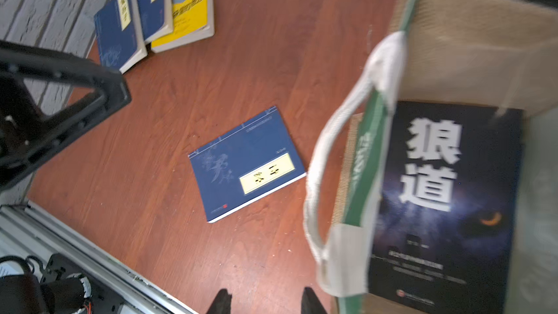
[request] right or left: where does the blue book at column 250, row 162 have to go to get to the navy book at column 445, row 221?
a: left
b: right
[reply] b: right
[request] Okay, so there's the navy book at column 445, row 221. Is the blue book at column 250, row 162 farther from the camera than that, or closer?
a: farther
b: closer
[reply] a: farther
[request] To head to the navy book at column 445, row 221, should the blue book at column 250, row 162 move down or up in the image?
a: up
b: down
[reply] b: down
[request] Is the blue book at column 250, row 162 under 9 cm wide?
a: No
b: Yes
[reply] a: No
